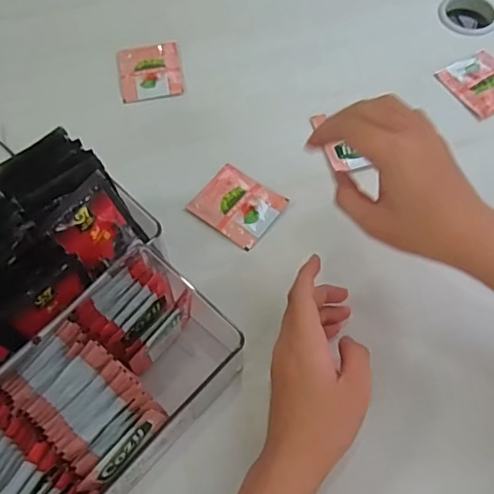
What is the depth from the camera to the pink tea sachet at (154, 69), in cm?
55.7
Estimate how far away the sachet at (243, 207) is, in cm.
48.4
